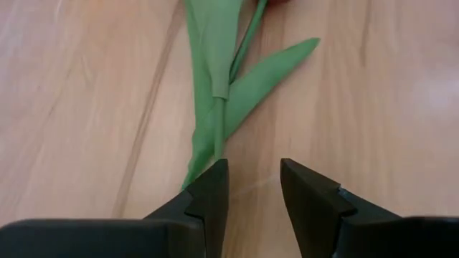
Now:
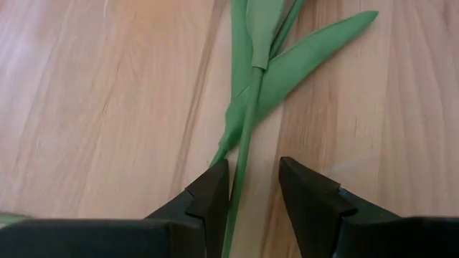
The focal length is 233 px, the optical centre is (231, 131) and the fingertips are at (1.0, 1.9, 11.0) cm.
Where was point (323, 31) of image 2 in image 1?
[274, 57]
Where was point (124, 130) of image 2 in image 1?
[72, 136]
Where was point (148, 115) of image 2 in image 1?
[98, 123]
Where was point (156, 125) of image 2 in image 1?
[106, 133]
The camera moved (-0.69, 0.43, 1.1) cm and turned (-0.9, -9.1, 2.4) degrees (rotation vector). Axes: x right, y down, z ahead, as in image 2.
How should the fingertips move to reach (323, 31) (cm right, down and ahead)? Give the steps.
Same point in image 1: (274, 57)
Lens distortion: small
With the camera's turn undone = (274, 57) rotated by (0.9, 9.1, -2.4) degrees = (311, 47)
Shift in y = 47 - 31 = 16 px
Pixels from centre = 47 - 131 = -84 px
Depth = (focal length * move down - pixels from centre * move ahead) / shift = (233 * 0.43 - (-84) * 1.1) / 16 = (100.19 - (-92.4)) / 16 = 192.59 / 16 = 12.0 cm
Right of the camera = (x - centre x) * depth / focal length = (323 - 231) * 12.0 / 233 = 4.7 cm
Down from the camera = (y - centre y) * depth / focal length = (31 - 131) * 12.0 / 233 = -5.2 cm
Offset = (right, down, depth) - fingertips = (4.7, -5.2, 12.0) - (1.0, 1.9, 11.0) = (3.7, -7.1, 1.0) cm
Would the fingertips close on that exact spot? no
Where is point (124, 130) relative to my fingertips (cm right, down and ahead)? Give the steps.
Same point in image 1: (72, 136)
Lens distortion: small
With the camera's turn undone = (72, 136) rotated by (0.9, 9.1, -2.4) degrees = (122, 137)
Shift in y = 137 - 130 = 7 px, too small to triangulate
Depth: about 12.2 cm
Right of the camera = (x - centre x) * depth / focal length = (124 - 231) * 12.2 / 233 = -5.6 cm
Down from the camera = (y - centre y) * depth / focal length = (130 - 131) * 12.2 / 233 = -0.1 cm
Offset = (right, down, depth) - fingertips = (-5.6, -0.1, 12.2) - (1.0, 1.9, 11.0) = (-6.6, -2.0, 1.2) cm
Would the fingertips close on that exact spot? no
